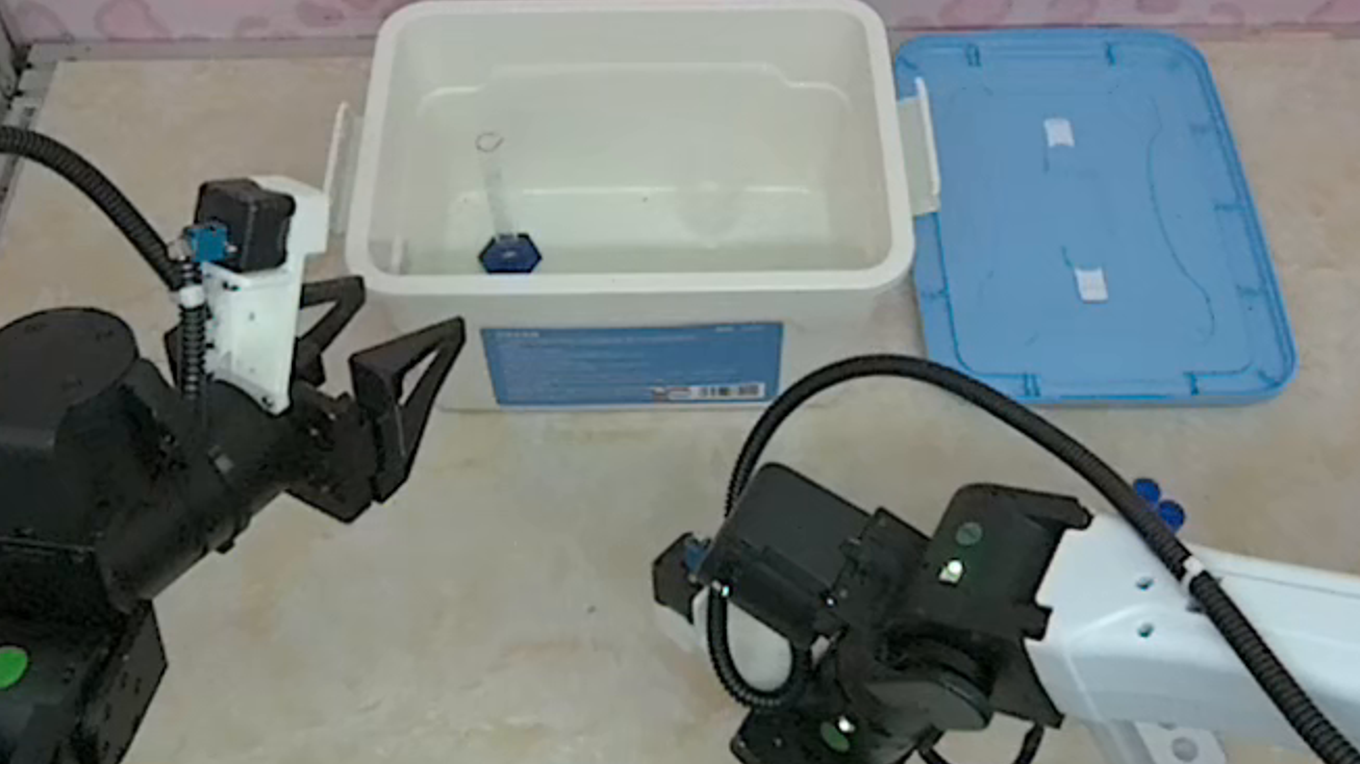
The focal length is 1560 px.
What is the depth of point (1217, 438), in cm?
100.5
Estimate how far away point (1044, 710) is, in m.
0.578
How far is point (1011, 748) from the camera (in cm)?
87.7
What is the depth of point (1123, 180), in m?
1.137
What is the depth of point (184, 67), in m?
1.221
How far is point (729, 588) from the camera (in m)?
0.658
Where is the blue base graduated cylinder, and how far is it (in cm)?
(507, 252), 108.9 cm
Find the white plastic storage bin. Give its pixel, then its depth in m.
(642, 202), 1.125 m
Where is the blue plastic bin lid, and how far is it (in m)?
(1094, 234), 1.106 m
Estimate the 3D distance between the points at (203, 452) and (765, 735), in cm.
28.7
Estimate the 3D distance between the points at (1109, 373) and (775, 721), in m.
0.415
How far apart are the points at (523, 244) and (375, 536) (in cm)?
23.1
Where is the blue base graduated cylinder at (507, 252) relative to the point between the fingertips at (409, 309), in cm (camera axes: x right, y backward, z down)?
1.0, -35.7, -0.9
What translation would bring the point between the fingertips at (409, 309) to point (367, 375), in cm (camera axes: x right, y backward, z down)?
-0.3, 8.6, 2.0
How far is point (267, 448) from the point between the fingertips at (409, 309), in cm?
11.6
